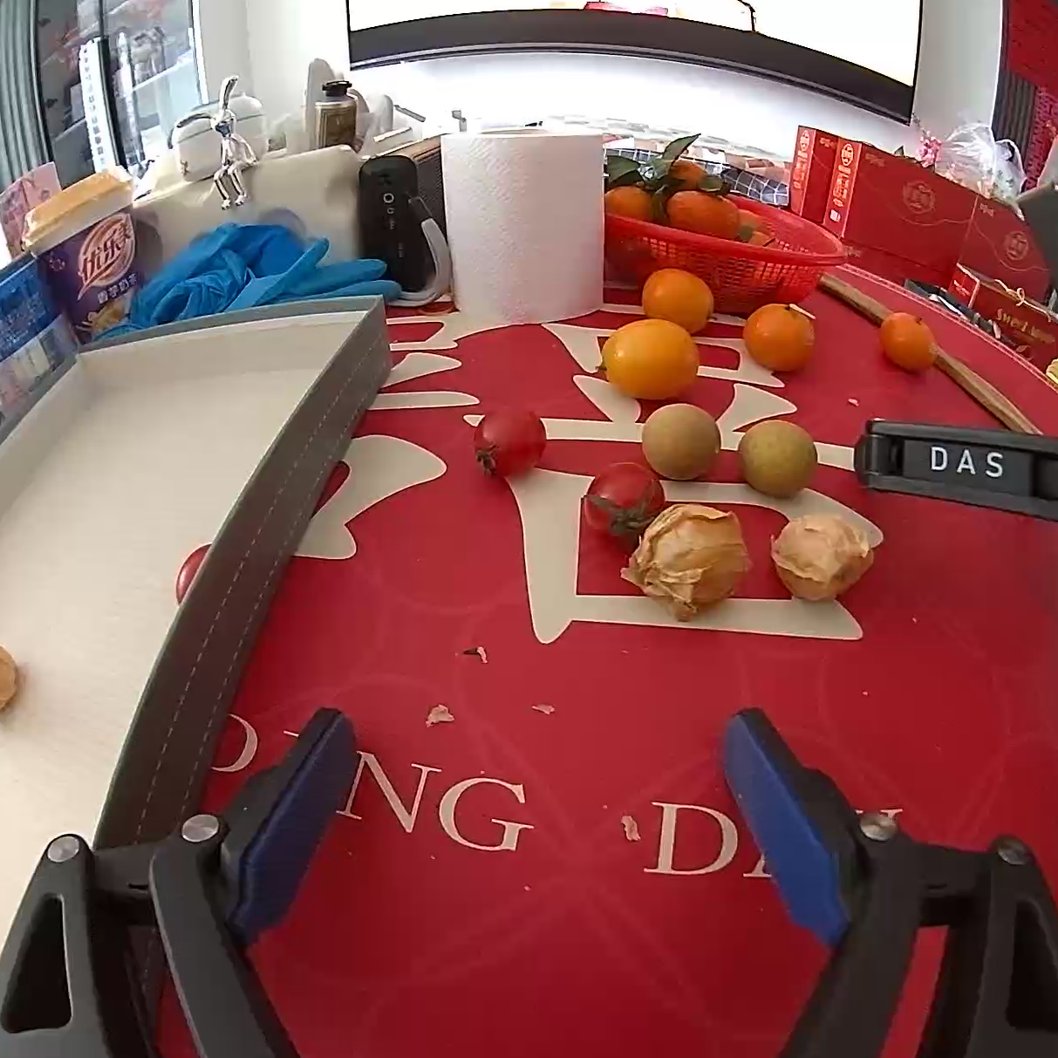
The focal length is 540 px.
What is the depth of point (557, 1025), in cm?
7.9
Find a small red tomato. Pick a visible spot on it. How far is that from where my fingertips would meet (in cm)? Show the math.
Where the fingertips would meet: at (537, 714), depth ≈ 13.1 cm
Small red tomato: at (621, 501), depth ≈ 14.1 cm
Forward = object depth − fingertip depth = 14.1 − 13.1 = 1.0 cm
Right of the fingertips ≈ 2.3 cm
Down from the fingertips ≈ -5.4 cm
Distance = √(forward² + right² + down²) = √(1.0² + 2.3² + (-5.4)²) = 6.0 cm
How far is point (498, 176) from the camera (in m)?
0.19
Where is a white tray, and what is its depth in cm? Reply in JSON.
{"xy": [137, 458], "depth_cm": 18.6}
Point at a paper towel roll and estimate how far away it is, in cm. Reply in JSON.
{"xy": [524, 194], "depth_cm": 19.6}
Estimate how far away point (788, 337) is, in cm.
20.8
